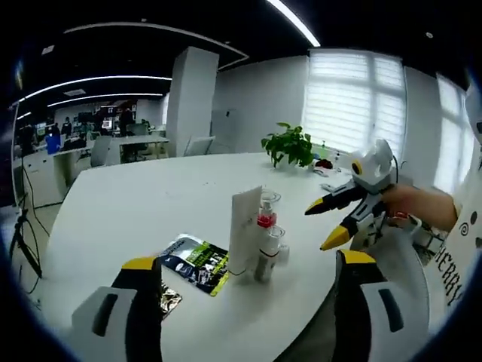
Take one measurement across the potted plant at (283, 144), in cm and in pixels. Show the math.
Actual size: about 37.5 cm
Opposite edges: (261, 144), (312, 144)
Size in the image = 312 - 261 = 51 px
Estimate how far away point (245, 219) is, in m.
0.208
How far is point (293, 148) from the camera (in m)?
0.997
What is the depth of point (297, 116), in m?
2.467
